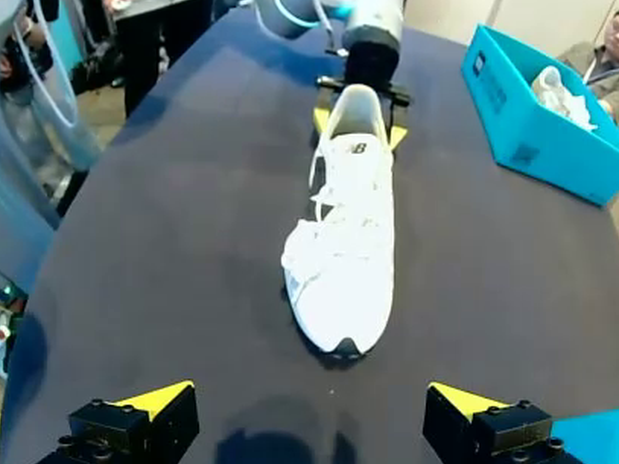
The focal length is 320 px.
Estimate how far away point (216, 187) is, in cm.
38.9
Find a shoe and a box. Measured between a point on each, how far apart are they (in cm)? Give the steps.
Shoe: pixel (336, 259), depth ~ 27.4 cm
Box: pixel (536, 142), depth ~ 39.0 cm
Gap across the image ~ 39.1 cm
Depth gap = 39.0 - 27.4 = 11.6 cm
Distance = sqrt(gap across the image**2 + depth gap**2) = sqrt(39.1**2 + 11.6**2) = 40.8 cm
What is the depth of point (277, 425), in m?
0.275
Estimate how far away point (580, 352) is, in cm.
32.1
